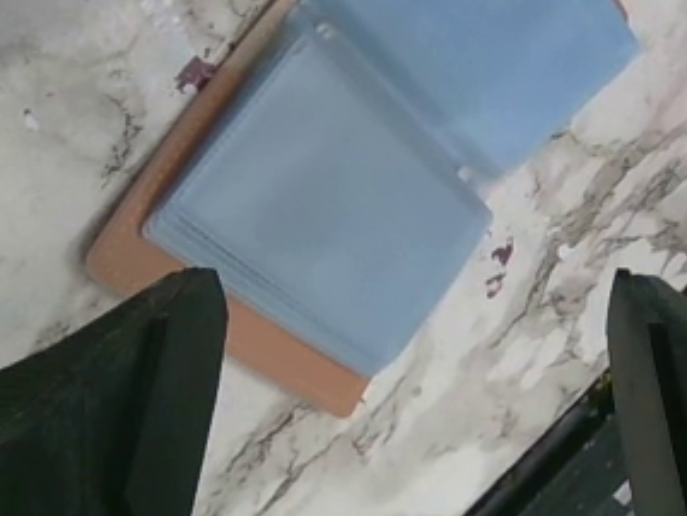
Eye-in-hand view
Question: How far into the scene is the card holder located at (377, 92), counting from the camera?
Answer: Approximately 24.7 centimetres.

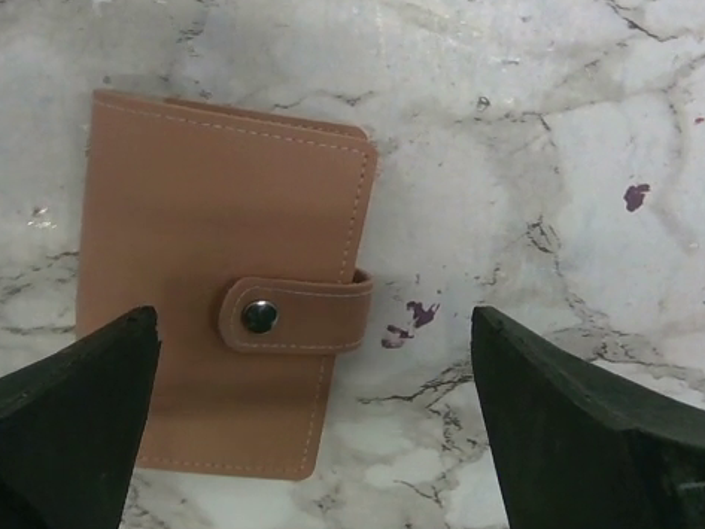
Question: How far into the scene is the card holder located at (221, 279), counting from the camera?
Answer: Approximately 16.0 centimetres.

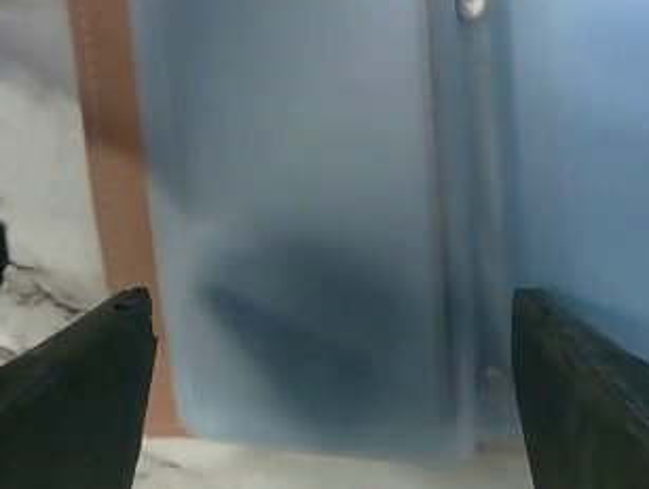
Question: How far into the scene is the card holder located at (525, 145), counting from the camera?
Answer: Approximately 14.3 centimetres.

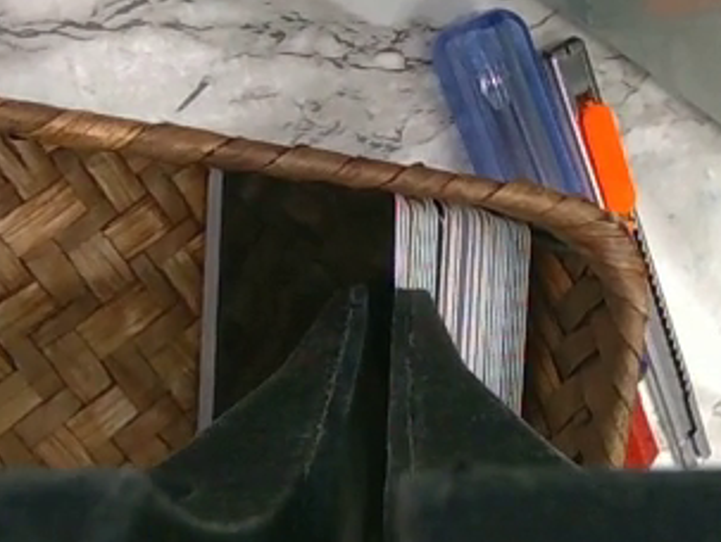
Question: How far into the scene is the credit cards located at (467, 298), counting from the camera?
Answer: Approximately 16.0 centimetres.

